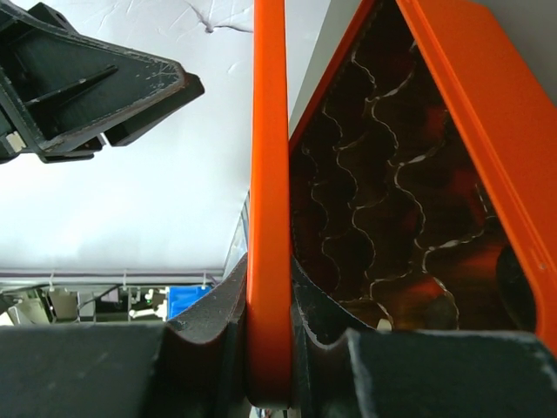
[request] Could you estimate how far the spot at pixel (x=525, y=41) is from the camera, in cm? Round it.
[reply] 15 cm
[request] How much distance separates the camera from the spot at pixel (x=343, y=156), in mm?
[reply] 229 mm
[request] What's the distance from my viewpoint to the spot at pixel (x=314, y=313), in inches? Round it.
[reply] 3 in
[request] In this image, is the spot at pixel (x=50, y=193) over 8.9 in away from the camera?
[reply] Yep
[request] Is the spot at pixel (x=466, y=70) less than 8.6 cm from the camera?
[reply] Nope
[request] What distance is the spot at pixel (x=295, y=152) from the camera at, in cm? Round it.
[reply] 28 cm
